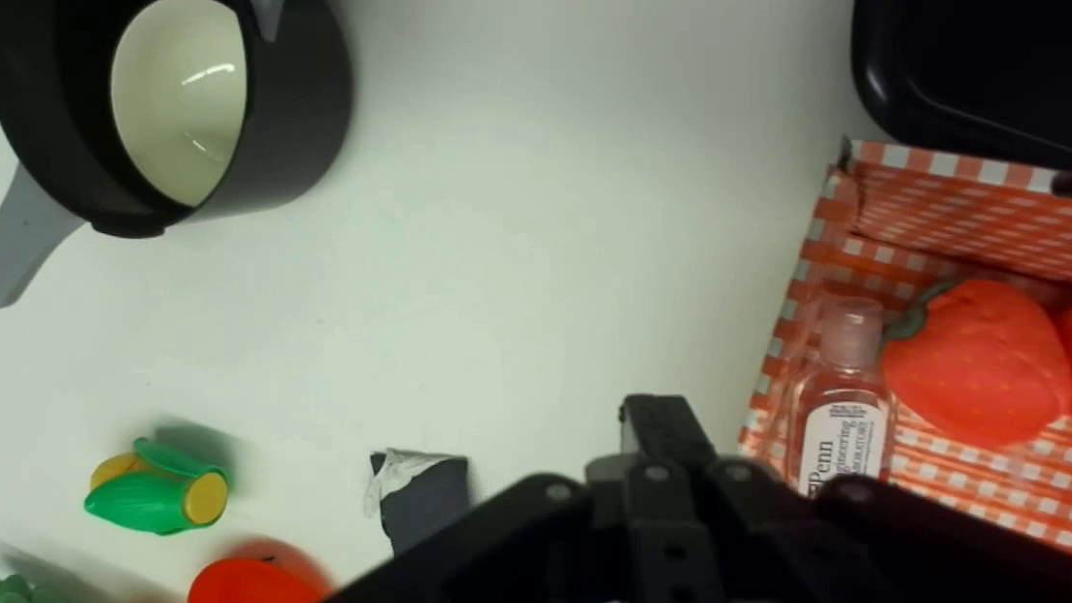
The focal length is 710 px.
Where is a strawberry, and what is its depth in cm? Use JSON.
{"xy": [973, 357], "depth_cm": 22.1}
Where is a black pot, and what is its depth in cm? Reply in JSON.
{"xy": [46, 40], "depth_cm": 27.3}
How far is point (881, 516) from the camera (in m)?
0.114
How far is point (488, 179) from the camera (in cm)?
29.8
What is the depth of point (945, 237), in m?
0.227
